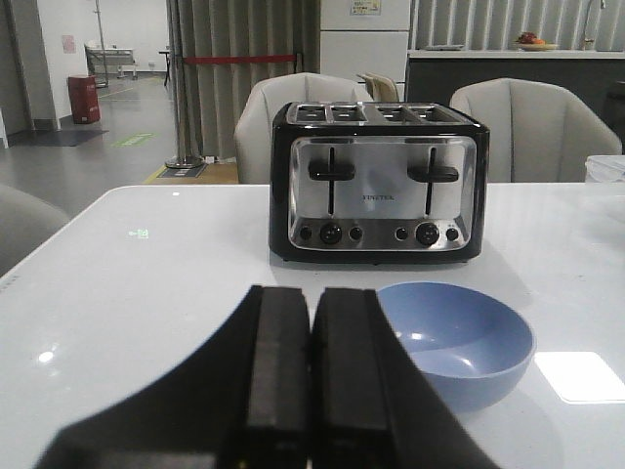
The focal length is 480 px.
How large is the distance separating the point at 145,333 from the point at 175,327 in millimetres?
27

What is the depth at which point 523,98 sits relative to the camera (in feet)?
4.795

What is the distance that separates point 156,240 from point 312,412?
2.078ft

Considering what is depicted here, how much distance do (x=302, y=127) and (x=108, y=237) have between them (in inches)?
13.16

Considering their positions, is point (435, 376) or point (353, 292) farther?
point (435, 376)

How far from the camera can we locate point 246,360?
8.5 centimetres

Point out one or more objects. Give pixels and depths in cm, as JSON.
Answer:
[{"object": "blue bowl", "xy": [459, 337], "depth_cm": 42.9}]

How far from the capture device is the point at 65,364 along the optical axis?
411 millimetres

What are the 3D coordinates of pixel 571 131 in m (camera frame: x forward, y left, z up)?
(1.406, -0.752, 0.237)

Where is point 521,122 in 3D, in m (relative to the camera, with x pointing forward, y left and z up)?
(1.459, -0.632, 0.273)

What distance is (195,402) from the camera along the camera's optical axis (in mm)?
72

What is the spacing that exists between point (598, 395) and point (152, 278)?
0.457m

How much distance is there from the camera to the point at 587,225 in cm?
75.0

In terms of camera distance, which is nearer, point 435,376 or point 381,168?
point 435,376

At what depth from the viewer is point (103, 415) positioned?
67mm

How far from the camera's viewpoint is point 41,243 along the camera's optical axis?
0.685m

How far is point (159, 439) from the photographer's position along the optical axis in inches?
2.44

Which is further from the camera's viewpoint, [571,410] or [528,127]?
[528,127]
